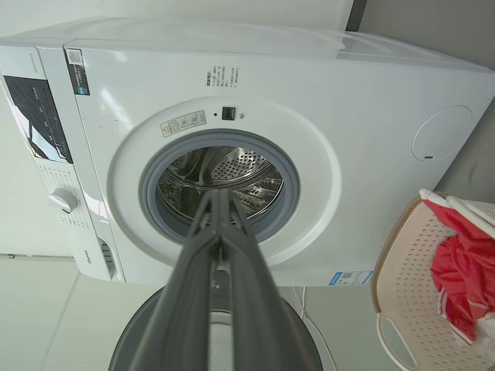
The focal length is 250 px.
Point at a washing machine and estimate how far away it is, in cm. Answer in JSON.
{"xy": [318, 120], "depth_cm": 42.3}
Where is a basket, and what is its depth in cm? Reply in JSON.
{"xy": [405, 295], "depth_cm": 52.8}
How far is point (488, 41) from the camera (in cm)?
43.8
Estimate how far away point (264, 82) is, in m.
0.38
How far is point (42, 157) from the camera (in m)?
0.47
